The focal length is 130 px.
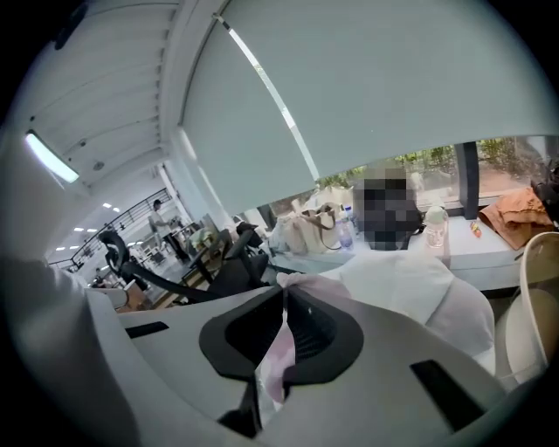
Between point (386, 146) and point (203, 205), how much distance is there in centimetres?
243.1

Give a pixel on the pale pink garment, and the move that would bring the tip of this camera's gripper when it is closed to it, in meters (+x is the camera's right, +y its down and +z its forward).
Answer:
[298, 281], offset (0.017, -0.003, 0.001)

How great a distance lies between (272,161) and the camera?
2.975 ft

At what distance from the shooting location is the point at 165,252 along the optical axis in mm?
2985

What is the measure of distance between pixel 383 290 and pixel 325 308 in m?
0.556

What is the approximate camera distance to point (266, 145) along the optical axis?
859mm

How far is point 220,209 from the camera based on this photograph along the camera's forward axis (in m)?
2.026

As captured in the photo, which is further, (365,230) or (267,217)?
(267,217)

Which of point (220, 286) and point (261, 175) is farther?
point (261, 175)

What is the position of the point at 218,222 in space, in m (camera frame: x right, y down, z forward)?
(-1.112, -0.015, 2.017)

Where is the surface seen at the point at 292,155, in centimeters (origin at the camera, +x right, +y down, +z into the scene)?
(3.4, -43.0, 78.9)

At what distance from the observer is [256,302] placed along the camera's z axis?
0.077 meters

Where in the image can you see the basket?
(538, 298)

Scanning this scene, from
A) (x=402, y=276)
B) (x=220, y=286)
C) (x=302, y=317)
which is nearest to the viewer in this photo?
(x=302, y=317)

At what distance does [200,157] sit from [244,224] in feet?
4.333

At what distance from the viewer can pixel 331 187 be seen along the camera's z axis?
1163 millimetres

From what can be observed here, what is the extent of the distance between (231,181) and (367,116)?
1.391 metres

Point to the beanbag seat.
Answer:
[419, 279]

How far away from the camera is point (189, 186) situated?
2.031m

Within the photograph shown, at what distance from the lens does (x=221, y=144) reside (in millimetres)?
1172
